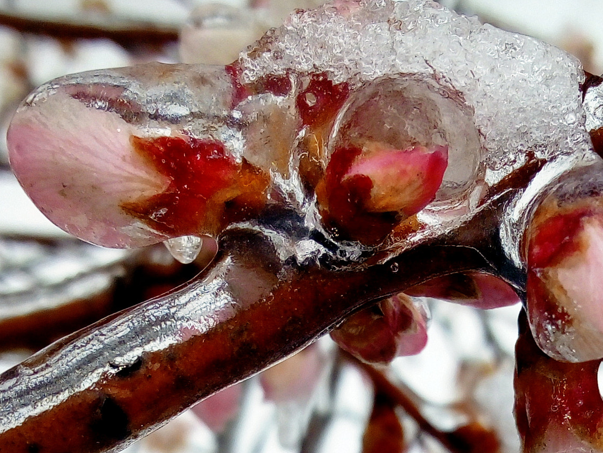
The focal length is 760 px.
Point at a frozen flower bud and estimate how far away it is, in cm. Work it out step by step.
Location: (136, 154)
Opposite edges: (8, 143), (261, 169)
Apparent size = sqrt((261 - 8)^2 + (169 - 143)^2) = 254 px
True size: about 1.5 cm
Depth = focal length * true size / apparent size = 760 * 1.5 / 254 = 4.5 cm
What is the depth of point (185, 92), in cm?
4.5
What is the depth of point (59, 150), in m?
0.044
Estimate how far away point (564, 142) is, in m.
0.046
